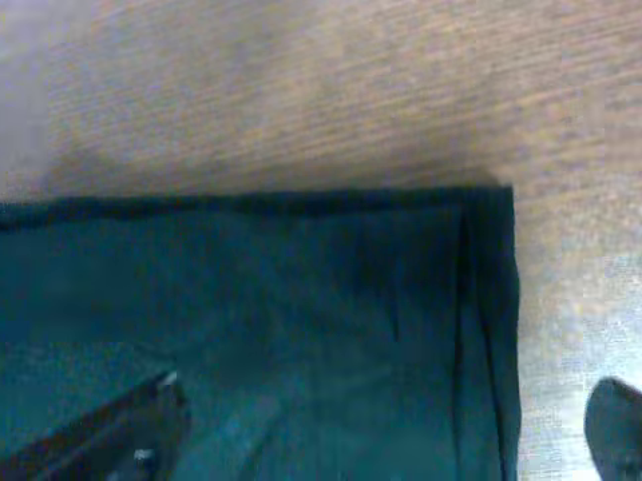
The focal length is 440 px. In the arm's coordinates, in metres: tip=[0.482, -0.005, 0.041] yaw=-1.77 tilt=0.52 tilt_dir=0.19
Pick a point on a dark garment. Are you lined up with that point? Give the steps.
Dark garment: pixel (324, 302)
Spot straight below the gripper: (419, 349)
Error right in the image ≈ -0.035 m
Error up in the image ≈ 0.015 m
Image right, in the arm's axes = (cos(yaw), sin(yaw)) = (cos(-1.77), sin(-1.77)) = (-0.198, -0.980)
Image up, in the arm's axes = (-sin(yaw), cos(yaw)) = (0.980, -0.198)
Move = error right × image right + error up × image up = -0.035 × (-0.198, -0.980) + 0.015 × (0.980, -0.198) = (0.022, 0.031) m
New position = tip + move = (0.482, -0.005) + (0.022, 0.031) = (0.504, 0.026) m
Distance to move = √(0.022² + 0.031²) = 0.038 m
Lined up (within 0.02 m)? 0.038 ≥ 0.02, so no
